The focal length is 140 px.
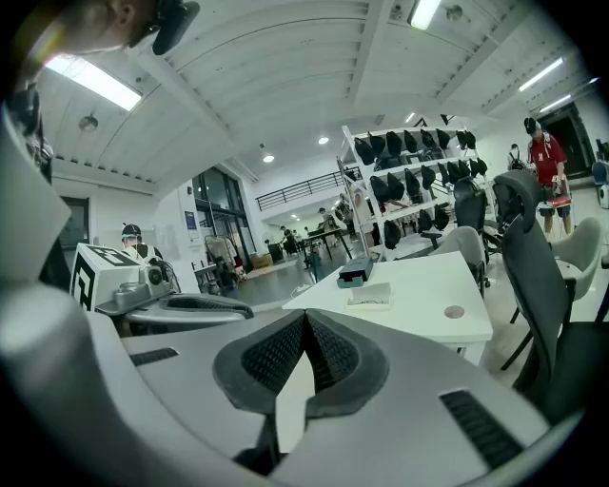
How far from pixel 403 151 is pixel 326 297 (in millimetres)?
1761

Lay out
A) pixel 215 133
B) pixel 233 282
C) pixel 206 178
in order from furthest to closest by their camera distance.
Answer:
pixel 206 178
pixel 233 282
pixel 215 133

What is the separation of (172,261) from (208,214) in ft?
7.915

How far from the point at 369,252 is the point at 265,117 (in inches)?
93.10

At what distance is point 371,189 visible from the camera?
1.210 metres

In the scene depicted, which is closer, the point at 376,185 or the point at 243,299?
the point at 376,185

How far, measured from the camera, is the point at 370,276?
2.472ft

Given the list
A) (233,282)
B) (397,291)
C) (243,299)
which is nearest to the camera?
(397,291)

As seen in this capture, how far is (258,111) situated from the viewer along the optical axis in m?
1.518

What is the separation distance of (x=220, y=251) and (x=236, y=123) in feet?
10.175

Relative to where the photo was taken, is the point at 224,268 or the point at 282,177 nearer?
the point at 224,268

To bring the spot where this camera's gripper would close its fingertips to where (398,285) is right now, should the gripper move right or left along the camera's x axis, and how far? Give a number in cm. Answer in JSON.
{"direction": "right", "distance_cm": 40.7}

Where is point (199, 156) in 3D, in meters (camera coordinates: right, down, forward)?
(-1.694, -1.319, 1.770)

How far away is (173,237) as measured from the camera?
229.2cm

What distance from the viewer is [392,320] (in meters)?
0.380

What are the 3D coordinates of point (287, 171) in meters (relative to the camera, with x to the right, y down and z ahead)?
(-0.842, -3.030, 5.993)

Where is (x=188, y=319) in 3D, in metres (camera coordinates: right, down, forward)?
(-0.089, 0.060, 0.082)

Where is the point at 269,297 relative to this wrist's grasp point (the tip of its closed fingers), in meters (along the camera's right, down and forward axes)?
(-0.610, 0.900, 2.155)

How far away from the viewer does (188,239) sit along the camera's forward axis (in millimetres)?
2719

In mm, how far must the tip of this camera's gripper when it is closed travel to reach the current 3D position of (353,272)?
698

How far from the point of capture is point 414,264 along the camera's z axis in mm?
676

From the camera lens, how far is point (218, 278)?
10.201 ft

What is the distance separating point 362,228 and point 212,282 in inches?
131.79

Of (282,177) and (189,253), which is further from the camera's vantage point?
(282,177)

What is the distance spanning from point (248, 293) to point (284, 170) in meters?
5.315

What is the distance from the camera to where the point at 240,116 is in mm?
1500

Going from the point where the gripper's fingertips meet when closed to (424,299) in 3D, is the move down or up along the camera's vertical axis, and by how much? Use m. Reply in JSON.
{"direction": "down", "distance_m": 0.154}
